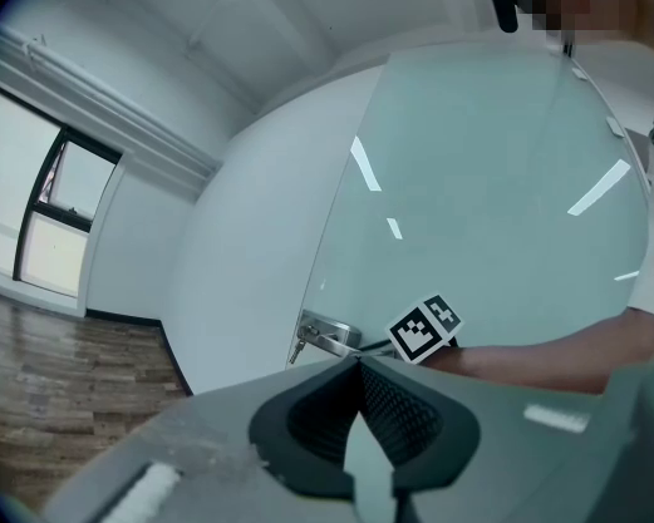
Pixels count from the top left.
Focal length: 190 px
Is it more than 100 centimeters from the camera to the spot at (325, 325)?
no
What's the distance to the spot at (509, 237) from the camera position in centimeters?
27.1 centimeters
depth of the spot at (490, 248)
I need it in centimeters.
29.0 centimeters
The spot at (416, 109) is how far from the camera in centimeters?
47.0 centimeters
Which object has the greater depth, the spot at (298, 156) or the spot at (266, 177)?
the spot at (266, 177)
